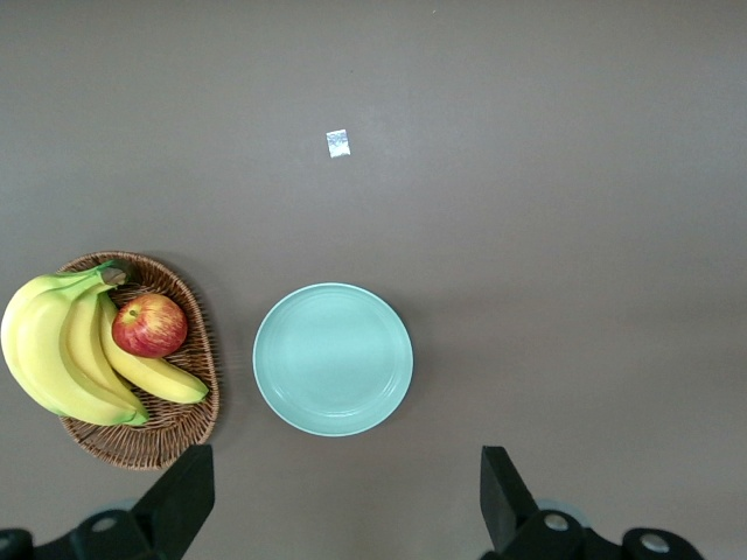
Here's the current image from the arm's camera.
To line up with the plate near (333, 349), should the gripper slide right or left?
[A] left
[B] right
[A]

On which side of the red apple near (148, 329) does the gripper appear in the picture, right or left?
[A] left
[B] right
[B]

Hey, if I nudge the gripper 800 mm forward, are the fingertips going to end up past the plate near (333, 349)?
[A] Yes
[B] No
[A]

